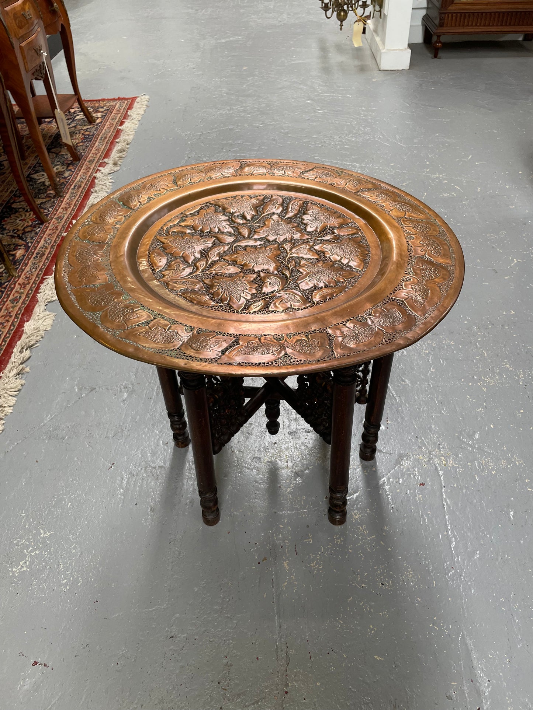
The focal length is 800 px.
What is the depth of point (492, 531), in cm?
165.1
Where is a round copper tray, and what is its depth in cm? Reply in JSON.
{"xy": [257, 268], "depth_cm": 149.8}
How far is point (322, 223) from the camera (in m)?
1.607
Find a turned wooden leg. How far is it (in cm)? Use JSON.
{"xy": [202, 444], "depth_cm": 155.0}
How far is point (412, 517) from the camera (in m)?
1.689
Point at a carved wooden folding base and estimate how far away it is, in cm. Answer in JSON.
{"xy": [306, 399], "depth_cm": 163.4}
